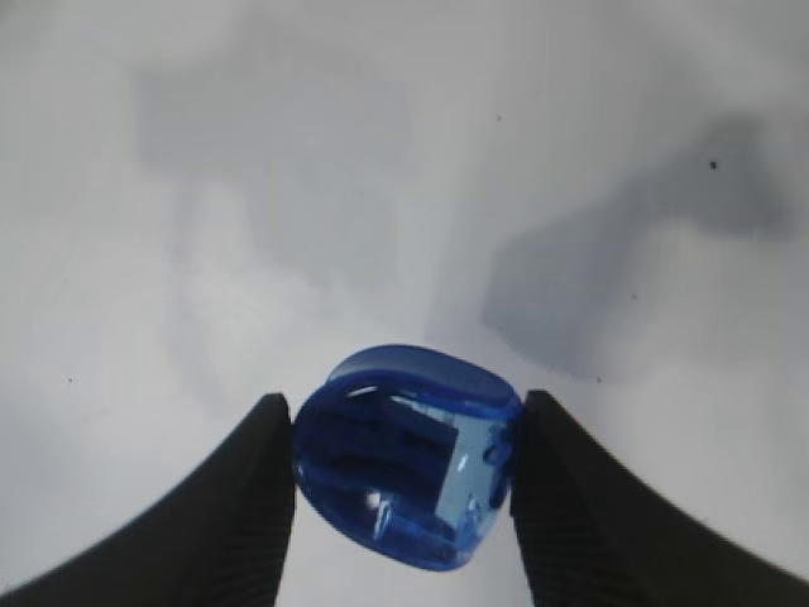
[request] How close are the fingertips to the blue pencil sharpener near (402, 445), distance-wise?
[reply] 14 mm
